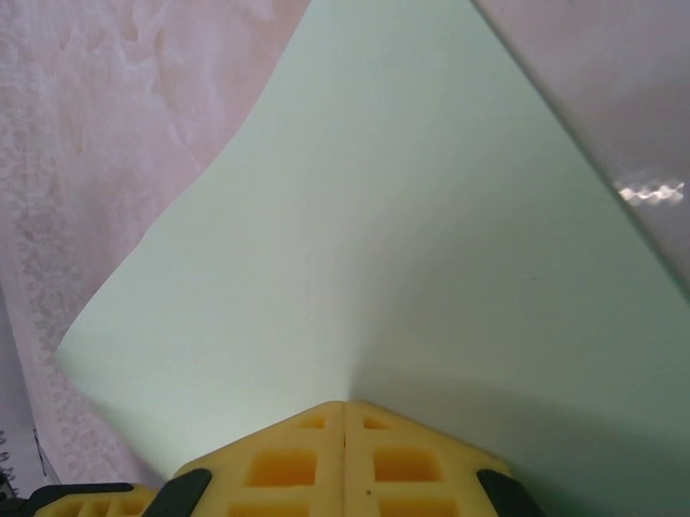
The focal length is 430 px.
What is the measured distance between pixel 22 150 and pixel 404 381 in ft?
1.04

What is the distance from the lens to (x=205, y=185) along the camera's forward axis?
118mm

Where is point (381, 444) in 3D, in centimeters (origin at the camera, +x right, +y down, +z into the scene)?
(0.6, 3.0, 7.1)

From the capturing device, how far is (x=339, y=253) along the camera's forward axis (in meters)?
0.09

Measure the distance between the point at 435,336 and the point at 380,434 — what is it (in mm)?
20

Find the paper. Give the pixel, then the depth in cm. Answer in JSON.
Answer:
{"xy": [367, 215], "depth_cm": 7.9}

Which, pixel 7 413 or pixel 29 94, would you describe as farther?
pixel 7 413

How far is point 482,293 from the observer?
65 mm

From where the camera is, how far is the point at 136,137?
5.71 inches

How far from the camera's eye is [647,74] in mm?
46

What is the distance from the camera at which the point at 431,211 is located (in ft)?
0.23

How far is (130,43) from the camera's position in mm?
134

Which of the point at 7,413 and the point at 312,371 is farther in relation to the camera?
the point at 7,413

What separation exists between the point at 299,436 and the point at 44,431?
22.29 inches

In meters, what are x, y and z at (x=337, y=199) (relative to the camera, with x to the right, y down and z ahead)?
(-0.001, -0.012, 0.083)

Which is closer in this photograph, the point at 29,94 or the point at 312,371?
the point at 312,371

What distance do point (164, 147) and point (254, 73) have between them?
53 mm

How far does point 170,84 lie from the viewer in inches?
4.76
